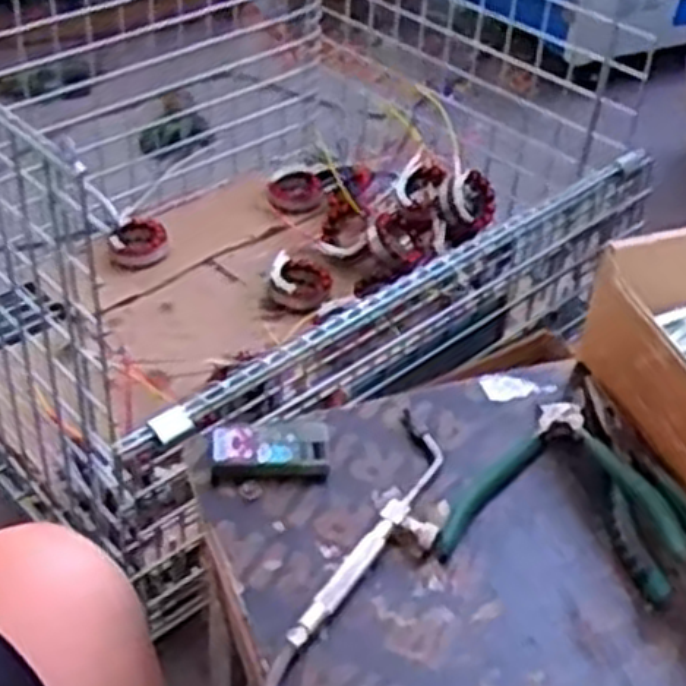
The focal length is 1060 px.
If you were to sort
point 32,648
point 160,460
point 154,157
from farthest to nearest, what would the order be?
1. point 154,157
2. point 160,460
3. point 32,648

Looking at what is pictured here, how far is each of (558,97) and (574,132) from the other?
0.201 ft

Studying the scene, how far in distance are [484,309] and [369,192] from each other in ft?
1.344

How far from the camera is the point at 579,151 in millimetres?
1379

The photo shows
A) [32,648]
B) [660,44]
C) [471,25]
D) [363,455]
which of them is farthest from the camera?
[471,25]

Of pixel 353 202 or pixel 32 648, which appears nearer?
pixel 32 648

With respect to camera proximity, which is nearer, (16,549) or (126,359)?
(16,549)

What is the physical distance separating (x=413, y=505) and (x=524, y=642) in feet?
0.317

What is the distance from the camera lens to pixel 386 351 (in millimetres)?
1121

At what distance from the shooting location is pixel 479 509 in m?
0.602

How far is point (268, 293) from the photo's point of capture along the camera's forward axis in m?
1.449

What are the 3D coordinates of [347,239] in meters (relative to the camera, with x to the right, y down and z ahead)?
(0.006, -0.148, 1.500)

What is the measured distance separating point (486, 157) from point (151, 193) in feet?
1.692

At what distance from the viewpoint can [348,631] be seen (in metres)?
0.538

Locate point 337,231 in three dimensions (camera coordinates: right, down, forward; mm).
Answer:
(-9, -165, 1560)

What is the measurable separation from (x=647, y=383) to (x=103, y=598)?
336mm

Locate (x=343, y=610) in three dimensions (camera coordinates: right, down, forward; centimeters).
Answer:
(0.0, 13.5, 54.3)

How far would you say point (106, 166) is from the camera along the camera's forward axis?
1.529 m

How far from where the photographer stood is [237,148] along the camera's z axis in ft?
5.588

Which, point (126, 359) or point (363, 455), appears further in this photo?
point (126, 359)

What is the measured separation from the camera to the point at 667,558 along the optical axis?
1.906ft

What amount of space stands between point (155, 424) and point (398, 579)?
1.303 ft

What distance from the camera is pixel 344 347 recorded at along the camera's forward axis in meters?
1.061
